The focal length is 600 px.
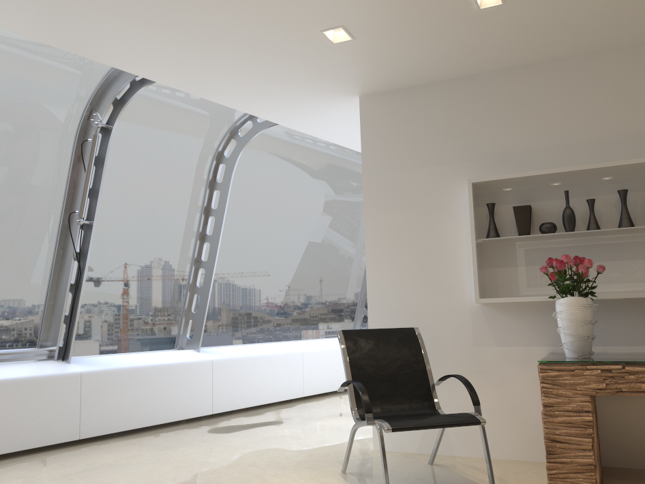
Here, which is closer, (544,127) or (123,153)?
(544,127)

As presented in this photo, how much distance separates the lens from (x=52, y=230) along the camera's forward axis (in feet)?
17.8

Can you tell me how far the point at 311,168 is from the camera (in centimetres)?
789

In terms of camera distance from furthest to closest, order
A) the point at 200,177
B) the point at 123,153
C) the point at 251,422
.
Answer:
1. the point at 200,177
2. the point at 251,422
3. the point at 123,153

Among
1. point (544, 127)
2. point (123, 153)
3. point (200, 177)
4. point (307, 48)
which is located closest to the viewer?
point (307, 48)

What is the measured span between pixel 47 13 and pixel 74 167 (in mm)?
2061

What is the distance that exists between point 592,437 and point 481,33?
8.61ft

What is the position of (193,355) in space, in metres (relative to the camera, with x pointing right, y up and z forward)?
(-1.39, -1.22, 6.52)

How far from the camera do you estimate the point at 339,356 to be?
8364 mm

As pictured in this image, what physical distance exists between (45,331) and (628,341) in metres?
4.82

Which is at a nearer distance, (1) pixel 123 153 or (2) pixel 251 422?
(1) pixel 123 153

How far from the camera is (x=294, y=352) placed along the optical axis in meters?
7.63

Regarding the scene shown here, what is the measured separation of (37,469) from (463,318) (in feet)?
11.0

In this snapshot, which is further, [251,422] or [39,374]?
[251,422]

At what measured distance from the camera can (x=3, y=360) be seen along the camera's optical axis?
5.13 m

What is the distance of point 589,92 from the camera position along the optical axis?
4.38 meters

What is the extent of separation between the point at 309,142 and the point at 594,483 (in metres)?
5.04

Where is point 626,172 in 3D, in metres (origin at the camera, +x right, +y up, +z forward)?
(2.04, 0.46, 4.07)

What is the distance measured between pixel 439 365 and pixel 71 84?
12.6ft

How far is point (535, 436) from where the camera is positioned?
430cm

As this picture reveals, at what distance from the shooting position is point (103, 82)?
206 inches

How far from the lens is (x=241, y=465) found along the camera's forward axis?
4381mm

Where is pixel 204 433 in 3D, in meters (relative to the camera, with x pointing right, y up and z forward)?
(-1.11, -1.80, 5.69)
